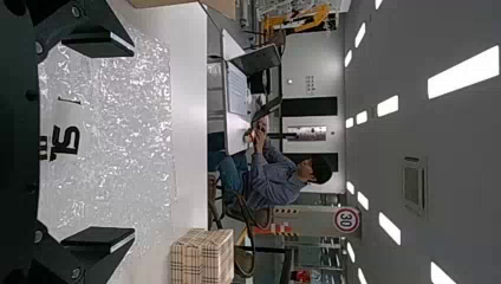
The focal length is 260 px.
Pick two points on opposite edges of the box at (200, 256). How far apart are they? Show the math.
Physical size ≈ 12.4 cm
Edge pixels: (170, 256), (233, 256)
Size in the image = 233 - 170 = 63 px
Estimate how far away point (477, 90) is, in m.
2.44
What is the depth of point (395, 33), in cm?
442.8
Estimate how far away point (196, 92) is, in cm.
60.5
